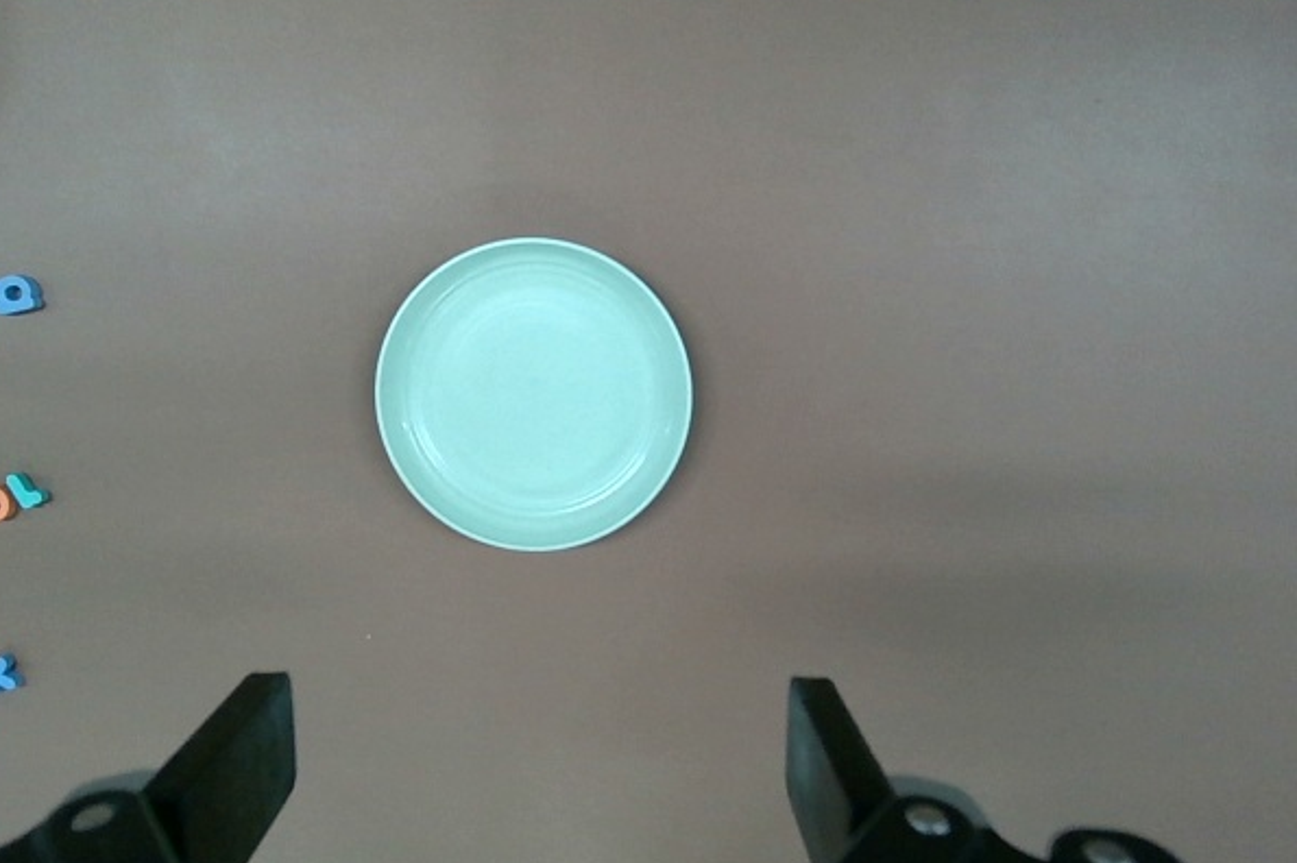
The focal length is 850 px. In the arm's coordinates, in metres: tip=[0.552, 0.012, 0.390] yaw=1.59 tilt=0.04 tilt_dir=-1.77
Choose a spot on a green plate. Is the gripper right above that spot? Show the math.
Green plate: at (535, 373)
Spot straight below the gripper: (605, 417)
Error right in the image ≈ -0.045 m
Error up in the image ≈ 0.029 m
Image right, in the arm's axes = (cos(yaw), sin(yaw)) = (cos(1.59), sin(1.59)) = (-0.019, 1.000)
Image up, in the arm's axes = (-sin(yaw), cos(yaw)) = (-1.000, -0.019)
Move = error right × image right + error up × image up = -0.045 × (-0.019, 1.000) + 0.029 × (-1.000, -0.019) = (-0.028, -0.046) m
Goal = tip + move = (0.552, 0.012) + (-0.028, -0.046) = (0.524, -0.034) m
Length of the move = √((-0.028)² + (-0.046)²) = 0.054 m
Lined up (within 0.02 m)? 0.054 ≥ 0.02, so no
